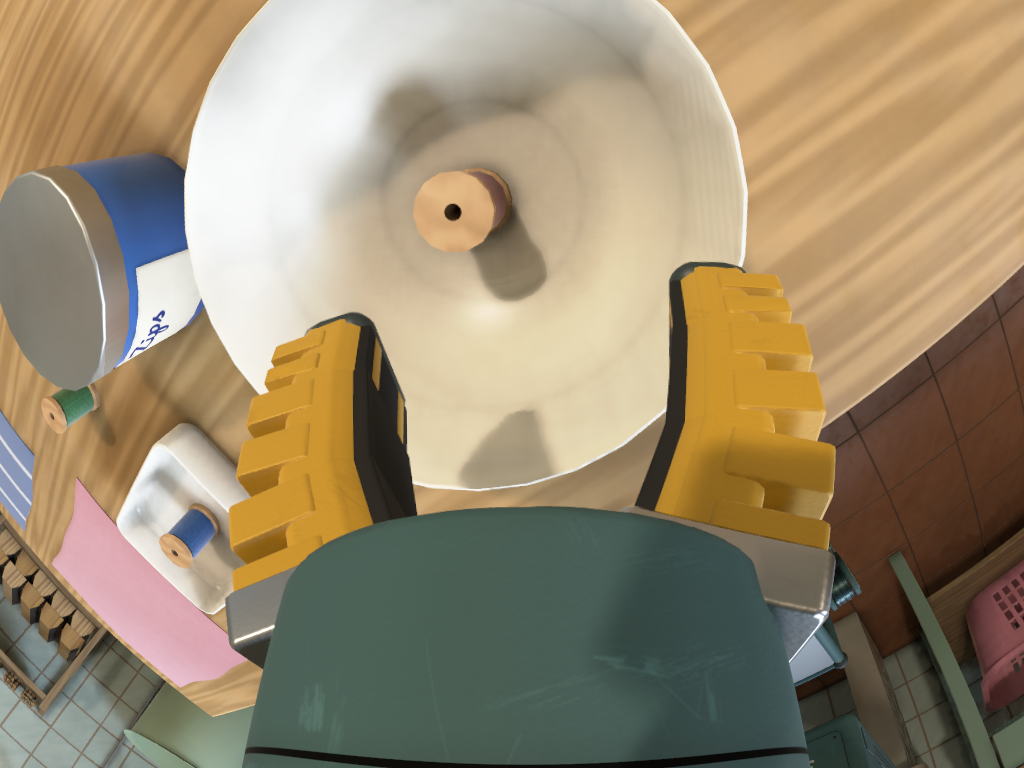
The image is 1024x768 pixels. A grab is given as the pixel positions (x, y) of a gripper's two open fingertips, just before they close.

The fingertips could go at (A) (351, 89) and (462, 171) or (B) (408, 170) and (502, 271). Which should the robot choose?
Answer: B

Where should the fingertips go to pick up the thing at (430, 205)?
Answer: [[447, 149], [495, 260]]

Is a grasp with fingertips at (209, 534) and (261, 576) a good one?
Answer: No

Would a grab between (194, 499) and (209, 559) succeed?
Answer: Yes

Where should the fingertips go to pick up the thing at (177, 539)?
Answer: [[173, 505], [220, 551]]

